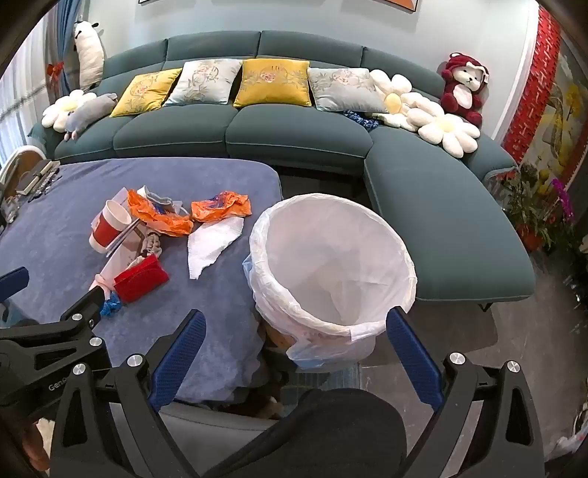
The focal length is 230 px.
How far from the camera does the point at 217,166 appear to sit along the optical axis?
2.008ft

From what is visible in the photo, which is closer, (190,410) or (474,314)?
(190,410)

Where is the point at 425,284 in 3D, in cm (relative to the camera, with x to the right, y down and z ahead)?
(35.8, 12.1, 54.6)

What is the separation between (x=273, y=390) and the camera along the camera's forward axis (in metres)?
0.584

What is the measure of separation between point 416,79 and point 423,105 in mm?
305

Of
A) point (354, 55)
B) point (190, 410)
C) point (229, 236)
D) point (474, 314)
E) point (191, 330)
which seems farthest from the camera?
point (354, 55)

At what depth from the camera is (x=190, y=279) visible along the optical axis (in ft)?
1.206

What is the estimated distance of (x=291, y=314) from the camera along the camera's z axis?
0.255 metres

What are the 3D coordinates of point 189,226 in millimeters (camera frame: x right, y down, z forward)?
(-201, -26, 412)

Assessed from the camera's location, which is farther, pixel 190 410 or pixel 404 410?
pixel 404 410

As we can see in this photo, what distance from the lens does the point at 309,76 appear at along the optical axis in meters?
1.178

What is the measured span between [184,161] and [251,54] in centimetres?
121.2

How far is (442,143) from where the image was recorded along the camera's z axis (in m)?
1.123

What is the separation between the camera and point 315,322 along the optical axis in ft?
0.822

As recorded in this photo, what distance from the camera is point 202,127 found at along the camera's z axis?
0.986 m

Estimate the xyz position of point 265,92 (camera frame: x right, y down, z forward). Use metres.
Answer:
(-0.161, -0.832, 1.116)

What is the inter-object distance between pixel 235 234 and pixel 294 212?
0.409 ft

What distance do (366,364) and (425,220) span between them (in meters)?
0.540

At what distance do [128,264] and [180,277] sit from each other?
0.114 metres

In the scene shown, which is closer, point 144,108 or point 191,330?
point 191,330

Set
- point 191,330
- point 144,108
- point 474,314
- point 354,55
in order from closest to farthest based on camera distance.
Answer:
point 191,330 < point 474,314 < point 144,108 < point 354,55

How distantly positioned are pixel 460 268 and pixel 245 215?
617mm

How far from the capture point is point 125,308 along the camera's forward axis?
30.7cm
